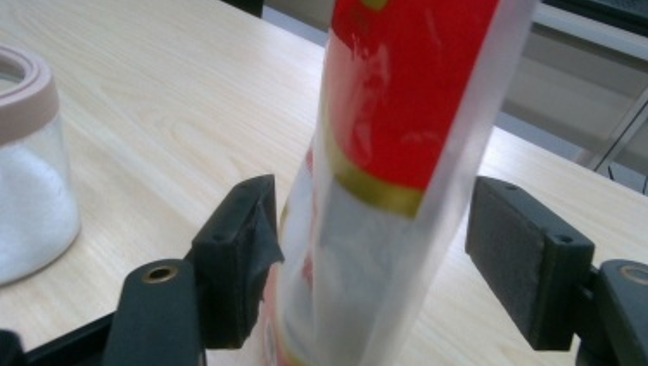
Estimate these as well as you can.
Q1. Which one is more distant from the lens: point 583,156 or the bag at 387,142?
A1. point 583,156

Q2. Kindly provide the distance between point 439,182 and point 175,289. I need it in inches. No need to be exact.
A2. 2 inches

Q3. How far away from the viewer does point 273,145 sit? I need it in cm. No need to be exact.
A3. 33 centimetres

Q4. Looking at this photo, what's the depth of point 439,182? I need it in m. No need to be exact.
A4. 0.07 metres

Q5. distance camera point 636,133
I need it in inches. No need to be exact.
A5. 46 inches

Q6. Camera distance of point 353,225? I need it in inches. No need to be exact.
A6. 3 inches

